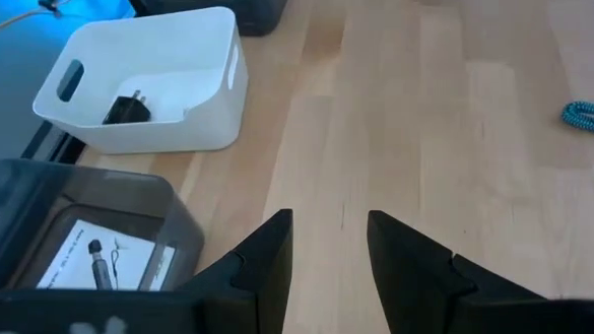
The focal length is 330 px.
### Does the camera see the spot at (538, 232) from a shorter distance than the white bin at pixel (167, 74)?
Yes

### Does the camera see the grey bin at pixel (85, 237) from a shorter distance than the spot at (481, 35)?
Yes

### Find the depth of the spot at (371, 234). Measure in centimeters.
10.0 cm

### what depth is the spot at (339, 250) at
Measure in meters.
0.278 m

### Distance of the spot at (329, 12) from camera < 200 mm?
No

